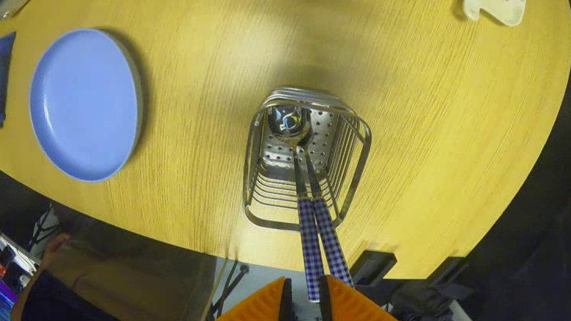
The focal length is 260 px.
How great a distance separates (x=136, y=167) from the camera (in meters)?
0.282

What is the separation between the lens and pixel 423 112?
9.81 inches

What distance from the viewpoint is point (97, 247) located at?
371mm

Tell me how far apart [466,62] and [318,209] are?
252mm

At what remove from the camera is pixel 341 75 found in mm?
237

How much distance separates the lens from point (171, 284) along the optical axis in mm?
355

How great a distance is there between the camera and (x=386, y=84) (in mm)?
238

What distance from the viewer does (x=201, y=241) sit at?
1.087ft

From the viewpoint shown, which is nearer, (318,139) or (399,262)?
(318,139)

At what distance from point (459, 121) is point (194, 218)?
362 millimetres

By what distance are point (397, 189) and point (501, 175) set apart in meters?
0.182

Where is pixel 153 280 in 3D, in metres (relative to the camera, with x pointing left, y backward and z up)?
(0.233, -0.350, -0.226)

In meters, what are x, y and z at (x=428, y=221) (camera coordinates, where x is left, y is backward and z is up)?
(-0.204, -0.316, -0.098)

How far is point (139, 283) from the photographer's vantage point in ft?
1.087

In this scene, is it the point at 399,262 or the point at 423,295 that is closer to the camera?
the point at 399,262

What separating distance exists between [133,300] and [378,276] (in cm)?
39.6
